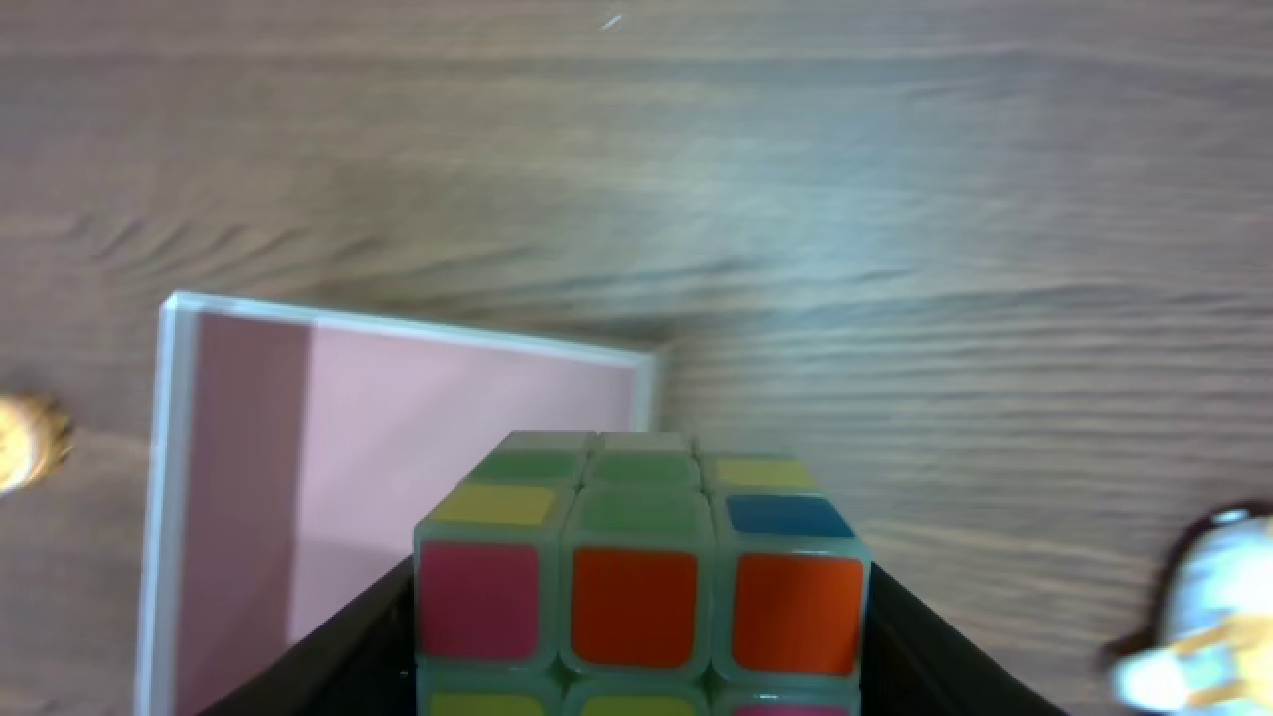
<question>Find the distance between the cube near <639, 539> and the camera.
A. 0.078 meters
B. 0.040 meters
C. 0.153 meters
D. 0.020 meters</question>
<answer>A</answer>
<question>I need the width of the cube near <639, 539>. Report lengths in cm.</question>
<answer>1.7 centimeters</answer>
